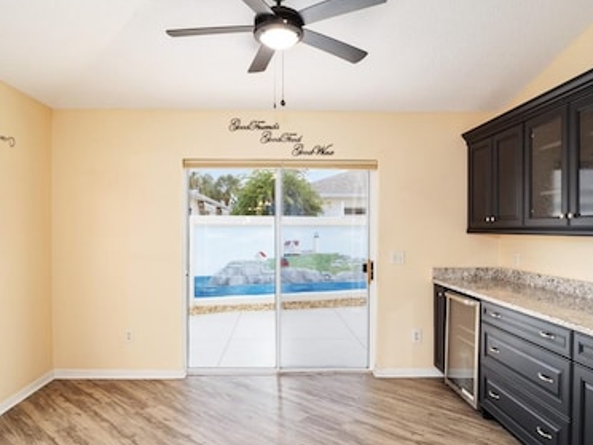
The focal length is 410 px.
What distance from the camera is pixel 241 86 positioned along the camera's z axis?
3.60m

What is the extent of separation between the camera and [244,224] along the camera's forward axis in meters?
4.23

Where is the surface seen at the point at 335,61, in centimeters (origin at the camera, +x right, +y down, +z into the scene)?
(30, -127, 330)

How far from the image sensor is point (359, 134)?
4.11m

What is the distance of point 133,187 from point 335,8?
271cm

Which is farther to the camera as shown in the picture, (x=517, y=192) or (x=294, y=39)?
(x=517, y=192)

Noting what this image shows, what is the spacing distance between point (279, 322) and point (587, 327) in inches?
104

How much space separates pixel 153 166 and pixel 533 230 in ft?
10.9

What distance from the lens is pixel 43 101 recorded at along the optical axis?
3.70m

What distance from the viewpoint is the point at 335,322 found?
15.0ft

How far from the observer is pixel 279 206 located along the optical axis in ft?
13.7

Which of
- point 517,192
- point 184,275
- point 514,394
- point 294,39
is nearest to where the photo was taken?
point 294,39

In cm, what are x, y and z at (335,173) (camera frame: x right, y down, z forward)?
(39, -50, 427)

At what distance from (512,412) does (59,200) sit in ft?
13.8

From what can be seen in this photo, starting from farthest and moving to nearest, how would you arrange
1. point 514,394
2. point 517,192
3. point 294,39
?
point 517,192 → point 514,394 → point 294,39

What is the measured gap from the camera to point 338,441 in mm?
2800

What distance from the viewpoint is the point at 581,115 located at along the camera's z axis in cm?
274

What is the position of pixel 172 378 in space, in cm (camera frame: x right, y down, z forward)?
(-120, 152, 389)

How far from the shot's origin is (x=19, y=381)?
3.36m

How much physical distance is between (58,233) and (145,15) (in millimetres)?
2310

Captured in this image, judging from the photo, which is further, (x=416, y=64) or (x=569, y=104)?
(x=416, y=64)

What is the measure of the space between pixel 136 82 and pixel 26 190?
4.40 ft

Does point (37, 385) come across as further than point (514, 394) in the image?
Yes
